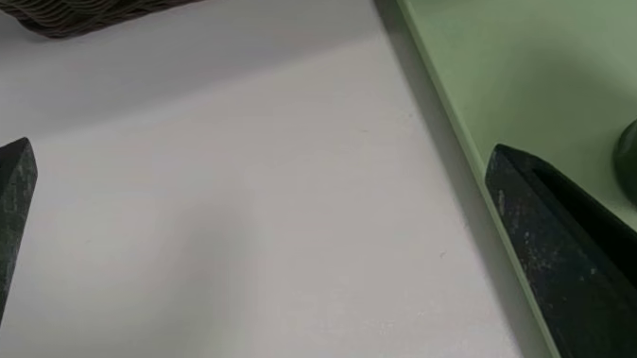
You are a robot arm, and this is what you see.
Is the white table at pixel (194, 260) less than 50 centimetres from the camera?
yes

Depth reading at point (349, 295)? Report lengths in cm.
24.6

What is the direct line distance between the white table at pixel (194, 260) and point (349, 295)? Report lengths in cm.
6.4

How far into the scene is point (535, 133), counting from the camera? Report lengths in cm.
27.5

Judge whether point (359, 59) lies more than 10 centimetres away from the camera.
yes

